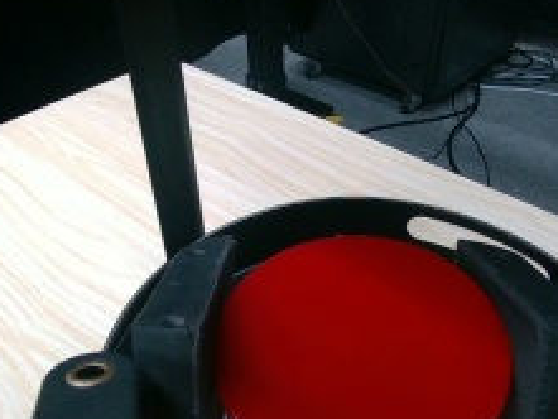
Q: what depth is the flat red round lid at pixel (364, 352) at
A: Approximately 7.7 centimeters
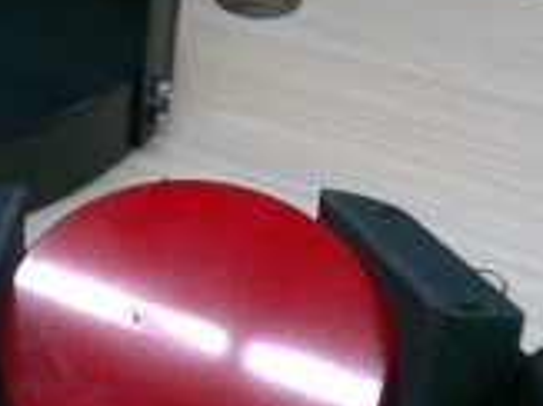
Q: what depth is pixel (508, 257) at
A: Approximately 29.9 centimeters
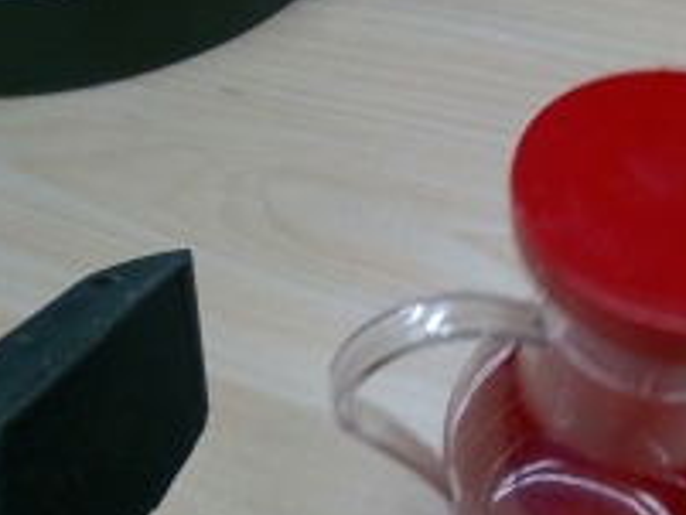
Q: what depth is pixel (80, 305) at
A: Approximately 8.0 centimeters
